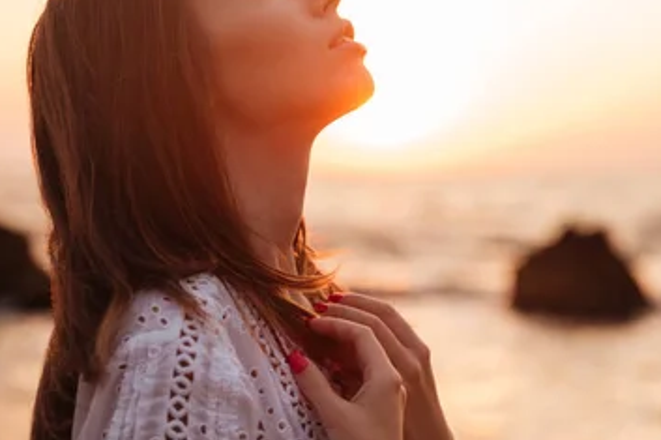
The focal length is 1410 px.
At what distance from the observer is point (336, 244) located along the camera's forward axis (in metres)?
50.9

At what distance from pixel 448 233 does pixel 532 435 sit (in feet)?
138

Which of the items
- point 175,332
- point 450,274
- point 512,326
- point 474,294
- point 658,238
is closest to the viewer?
point 175,332

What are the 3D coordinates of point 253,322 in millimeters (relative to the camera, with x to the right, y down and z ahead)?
(-125, 168, 2287)

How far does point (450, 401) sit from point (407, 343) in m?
15.0

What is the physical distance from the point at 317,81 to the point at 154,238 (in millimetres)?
377

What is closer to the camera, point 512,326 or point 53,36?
point 53,36

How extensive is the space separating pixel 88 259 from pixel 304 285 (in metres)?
0.39

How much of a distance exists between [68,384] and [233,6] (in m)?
0.69

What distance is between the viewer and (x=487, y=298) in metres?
32.3

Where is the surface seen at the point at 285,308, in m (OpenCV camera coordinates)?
(-0.08, 0.15, 2.37)

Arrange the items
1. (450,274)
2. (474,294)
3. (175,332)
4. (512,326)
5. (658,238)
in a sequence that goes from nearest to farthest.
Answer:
(175,332)
(512,326)
(474,294)
(450,274)
(658,238)

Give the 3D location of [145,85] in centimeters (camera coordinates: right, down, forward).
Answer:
(-30, -22, 229)

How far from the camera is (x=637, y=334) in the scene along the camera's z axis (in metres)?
24.5

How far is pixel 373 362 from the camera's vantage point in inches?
88.7

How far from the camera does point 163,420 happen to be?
2.02 metres

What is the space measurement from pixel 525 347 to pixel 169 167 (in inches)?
817

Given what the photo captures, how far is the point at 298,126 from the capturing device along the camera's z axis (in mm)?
2398

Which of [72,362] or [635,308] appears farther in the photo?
[635,308]

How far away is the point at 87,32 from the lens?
237 centimetres

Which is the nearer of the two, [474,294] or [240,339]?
[240,339]

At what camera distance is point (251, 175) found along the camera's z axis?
240 cm

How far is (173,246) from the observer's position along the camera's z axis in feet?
7.42
